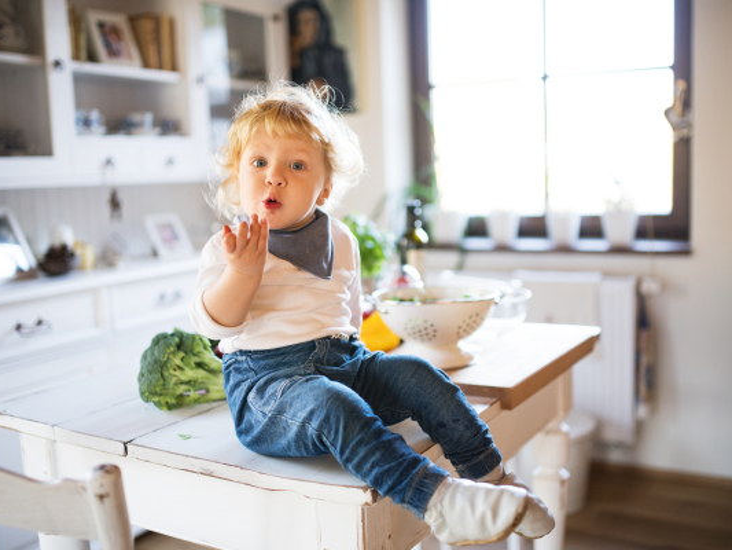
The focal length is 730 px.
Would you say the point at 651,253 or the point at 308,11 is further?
the point at 308,11

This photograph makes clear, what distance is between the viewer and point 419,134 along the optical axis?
331cm

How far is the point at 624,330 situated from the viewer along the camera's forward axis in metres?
2.61

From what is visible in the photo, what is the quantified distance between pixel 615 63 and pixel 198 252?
71.1 inches

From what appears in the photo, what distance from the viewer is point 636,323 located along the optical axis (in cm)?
262

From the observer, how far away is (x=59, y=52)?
2372mm

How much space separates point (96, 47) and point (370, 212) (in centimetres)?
127

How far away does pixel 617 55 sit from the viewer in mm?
2764

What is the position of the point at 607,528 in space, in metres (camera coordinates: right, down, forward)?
(0.79, 0.83, 2.36)

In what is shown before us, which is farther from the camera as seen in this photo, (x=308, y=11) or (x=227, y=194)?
(x=308, y=11)

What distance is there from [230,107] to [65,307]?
1.20m

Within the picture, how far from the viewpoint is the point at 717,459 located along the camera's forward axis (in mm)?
2642

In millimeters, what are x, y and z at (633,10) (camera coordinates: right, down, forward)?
(1007, -994, 2722)

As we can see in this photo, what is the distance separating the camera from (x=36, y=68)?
2361mm

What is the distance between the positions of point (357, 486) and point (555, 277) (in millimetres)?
2043

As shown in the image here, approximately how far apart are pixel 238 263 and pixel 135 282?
174 centimetres

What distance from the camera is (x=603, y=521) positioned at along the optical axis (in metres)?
2.41

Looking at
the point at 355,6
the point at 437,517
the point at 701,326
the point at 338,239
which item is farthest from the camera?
the point at 355,6

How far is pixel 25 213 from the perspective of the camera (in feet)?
8.47

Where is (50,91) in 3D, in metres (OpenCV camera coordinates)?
(-1.01, -0.59, 2.34)

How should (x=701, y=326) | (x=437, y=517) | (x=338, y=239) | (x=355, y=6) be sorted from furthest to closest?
(x=355, y=6) > (x=701, y=326) > (x=338, y=239) > (x=437, y=517)

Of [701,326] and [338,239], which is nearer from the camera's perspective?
[338,239]

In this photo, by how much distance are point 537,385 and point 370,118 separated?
208 cm
